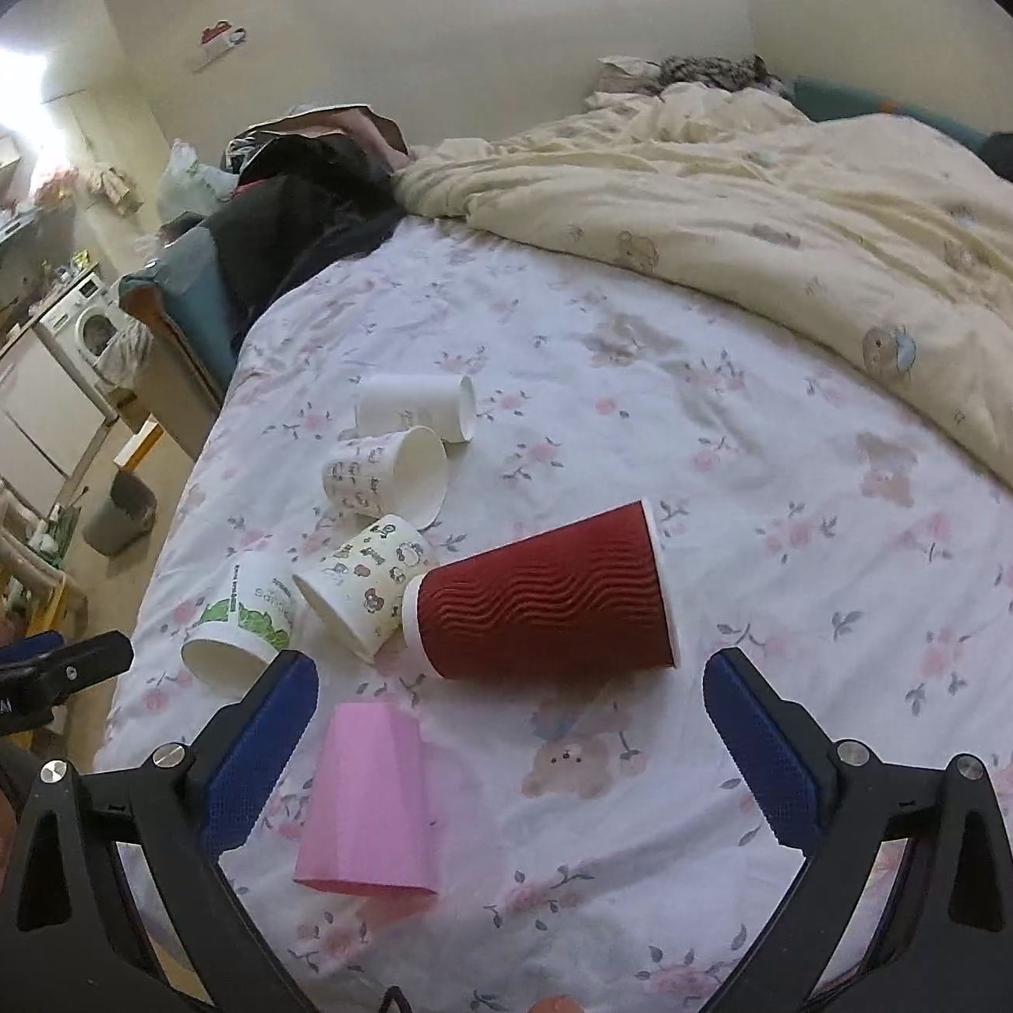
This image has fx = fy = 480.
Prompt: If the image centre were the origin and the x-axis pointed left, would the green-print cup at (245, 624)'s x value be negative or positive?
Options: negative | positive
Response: positive

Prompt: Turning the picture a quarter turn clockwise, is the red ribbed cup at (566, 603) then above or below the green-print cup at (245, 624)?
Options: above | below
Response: below

